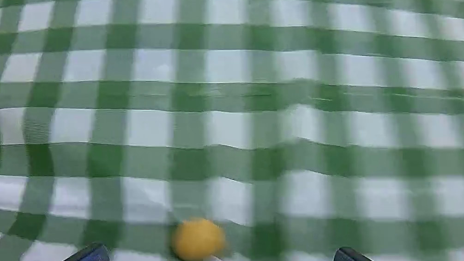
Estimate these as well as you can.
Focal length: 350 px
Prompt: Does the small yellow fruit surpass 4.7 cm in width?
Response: no

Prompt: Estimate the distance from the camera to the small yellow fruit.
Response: The small yellow fruit is at a depth of 21.6 cm.

